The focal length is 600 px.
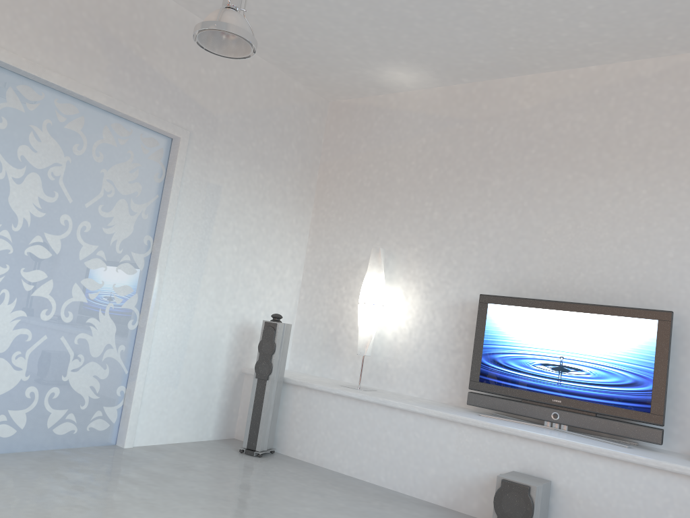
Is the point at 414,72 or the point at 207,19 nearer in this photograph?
the point at 207,19

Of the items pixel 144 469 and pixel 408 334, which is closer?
pixel 144 469

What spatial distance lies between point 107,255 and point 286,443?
2163mm

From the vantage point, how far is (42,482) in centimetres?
350

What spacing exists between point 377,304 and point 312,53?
7.53 feet

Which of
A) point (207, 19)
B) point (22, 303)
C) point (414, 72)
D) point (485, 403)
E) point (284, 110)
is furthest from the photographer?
point (284, 110)

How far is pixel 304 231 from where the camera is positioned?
6.17 m

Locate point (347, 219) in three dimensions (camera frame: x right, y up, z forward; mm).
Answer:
(24, 394, 5971)

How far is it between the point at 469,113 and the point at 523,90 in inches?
19.8

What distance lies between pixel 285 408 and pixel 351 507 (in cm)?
148

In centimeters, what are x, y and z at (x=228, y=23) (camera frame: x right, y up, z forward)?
(-66, 134, 340)

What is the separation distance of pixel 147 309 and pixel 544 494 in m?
3.15

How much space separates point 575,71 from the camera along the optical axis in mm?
4878

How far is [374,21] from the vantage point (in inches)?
182

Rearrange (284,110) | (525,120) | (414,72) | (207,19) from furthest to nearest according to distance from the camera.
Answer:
(284,110) → (414,72) → (525,120) → (207,19)

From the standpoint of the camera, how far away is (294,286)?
6093 mm

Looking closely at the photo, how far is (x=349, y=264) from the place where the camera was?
5.85m

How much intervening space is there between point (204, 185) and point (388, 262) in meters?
1.80

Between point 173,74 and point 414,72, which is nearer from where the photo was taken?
point 173,74

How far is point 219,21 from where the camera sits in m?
3.43

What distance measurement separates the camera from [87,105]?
431 centimetres

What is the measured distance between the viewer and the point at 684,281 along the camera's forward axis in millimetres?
4152

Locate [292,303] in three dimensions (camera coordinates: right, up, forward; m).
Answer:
(-0.54, -0.45, 6.07)
